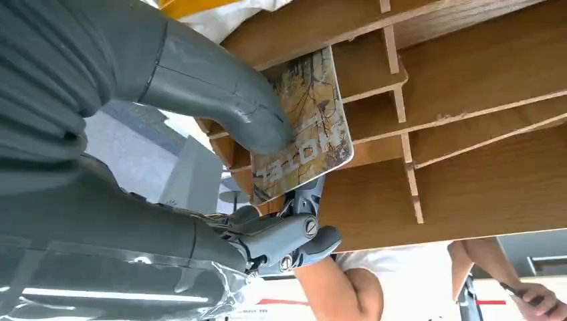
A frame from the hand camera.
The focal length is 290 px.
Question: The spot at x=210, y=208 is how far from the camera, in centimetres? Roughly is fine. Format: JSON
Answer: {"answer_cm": 130}

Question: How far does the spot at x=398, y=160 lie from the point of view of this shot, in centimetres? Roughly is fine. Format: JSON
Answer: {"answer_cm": 23}

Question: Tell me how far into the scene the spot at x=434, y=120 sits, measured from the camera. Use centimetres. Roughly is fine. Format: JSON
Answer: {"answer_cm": 15}

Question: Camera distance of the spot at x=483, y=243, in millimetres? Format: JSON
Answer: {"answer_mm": 888}

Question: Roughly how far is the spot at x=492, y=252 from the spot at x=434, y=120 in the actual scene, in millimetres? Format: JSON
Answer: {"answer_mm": 944}

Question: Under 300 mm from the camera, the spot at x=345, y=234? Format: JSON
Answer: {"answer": true}

